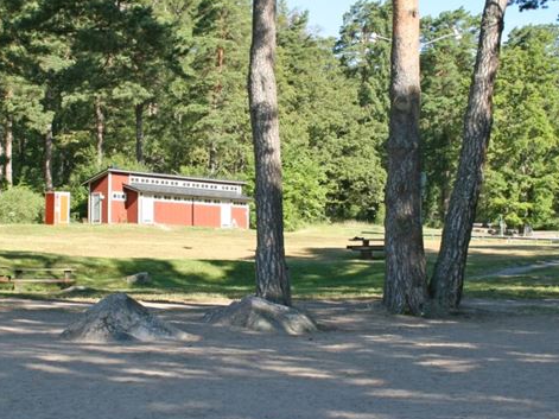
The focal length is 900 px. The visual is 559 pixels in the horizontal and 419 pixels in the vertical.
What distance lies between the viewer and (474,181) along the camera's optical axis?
15325mm

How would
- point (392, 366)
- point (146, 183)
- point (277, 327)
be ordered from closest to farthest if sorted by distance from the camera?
point (392, 366), point (277, 327), point (146, 183)

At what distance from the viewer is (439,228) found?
7446 cm

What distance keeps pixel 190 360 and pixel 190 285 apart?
1771cm

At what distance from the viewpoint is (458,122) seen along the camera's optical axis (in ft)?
235

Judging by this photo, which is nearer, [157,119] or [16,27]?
[16,27]

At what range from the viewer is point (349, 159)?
7771 centimetres

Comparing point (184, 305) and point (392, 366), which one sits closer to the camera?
point (392, 366)

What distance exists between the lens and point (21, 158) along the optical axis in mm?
72945

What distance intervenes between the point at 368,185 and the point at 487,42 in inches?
2495

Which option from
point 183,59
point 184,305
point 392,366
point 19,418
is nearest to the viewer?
point 19,418

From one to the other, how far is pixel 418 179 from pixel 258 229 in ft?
9.29

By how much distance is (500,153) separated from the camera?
61840 mm

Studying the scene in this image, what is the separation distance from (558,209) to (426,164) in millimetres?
13681

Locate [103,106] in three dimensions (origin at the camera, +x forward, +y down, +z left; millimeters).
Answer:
(64825, -7398, 12584)

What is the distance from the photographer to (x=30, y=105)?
2126 inches

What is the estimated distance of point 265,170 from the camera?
48.7 feet

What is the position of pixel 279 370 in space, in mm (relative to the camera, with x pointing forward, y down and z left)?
(8826, 1578, 0)

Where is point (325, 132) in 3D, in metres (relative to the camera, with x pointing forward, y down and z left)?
(78.60, -6.71, -4.03)

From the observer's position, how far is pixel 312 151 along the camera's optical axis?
76.9 metres

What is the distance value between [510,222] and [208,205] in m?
20.8

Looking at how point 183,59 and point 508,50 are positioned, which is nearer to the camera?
point 183,59

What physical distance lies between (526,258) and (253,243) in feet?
49.9
